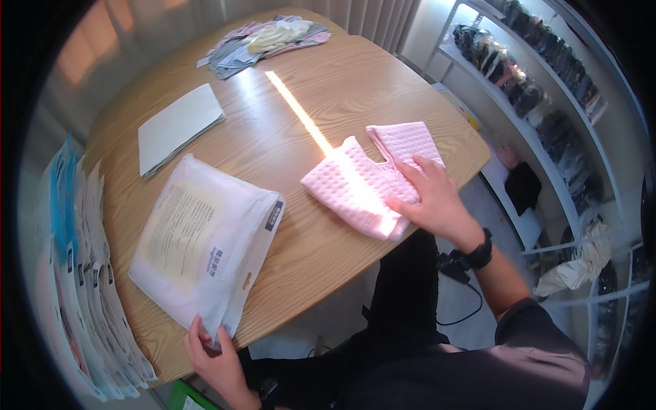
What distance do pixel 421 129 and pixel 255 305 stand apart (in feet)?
1.482

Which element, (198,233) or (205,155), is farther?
(205,155)

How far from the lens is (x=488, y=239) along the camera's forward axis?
26.9cm

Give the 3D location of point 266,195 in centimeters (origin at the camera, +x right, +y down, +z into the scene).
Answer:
(-11.2, -2.7, 31.2)

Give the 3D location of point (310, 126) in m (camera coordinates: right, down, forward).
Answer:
(-0.057, -0.172, 0.390)

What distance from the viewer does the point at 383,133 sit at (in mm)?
370

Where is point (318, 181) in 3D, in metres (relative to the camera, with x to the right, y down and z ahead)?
(-0.033, -0.049, 0.327)

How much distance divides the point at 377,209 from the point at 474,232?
6.21 inches

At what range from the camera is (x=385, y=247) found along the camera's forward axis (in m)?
0.336

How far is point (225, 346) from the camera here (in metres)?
0.234

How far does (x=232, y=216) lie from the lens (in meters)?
0.285

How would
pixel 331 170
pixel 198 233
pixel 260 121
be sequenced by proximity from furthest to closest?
pixel 260 121 → pixel 331 170 → pixel 198 233

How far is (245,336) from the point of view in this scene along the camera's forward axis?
273 millimetres

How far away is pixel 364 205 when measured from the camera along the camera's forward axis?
0.319 m

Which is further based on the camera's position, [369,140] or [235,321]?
[369,140]

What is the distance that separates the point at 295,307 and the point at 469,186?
1332 millimetres

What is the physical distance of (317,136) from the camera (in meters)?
0.381

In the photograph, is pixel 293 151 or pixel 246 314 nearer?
pixel 246 314

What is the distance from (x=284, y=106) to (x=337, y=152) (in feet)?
0.560

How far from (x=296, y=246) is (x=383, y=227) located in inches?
5.46

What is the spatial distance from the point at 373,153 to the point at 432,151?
12.2 centimetres

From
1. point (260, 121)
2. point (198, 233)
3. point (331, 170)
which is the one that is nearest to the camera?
point (198, 233)

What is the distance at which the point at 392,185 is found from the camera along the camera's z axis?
13.56 inches
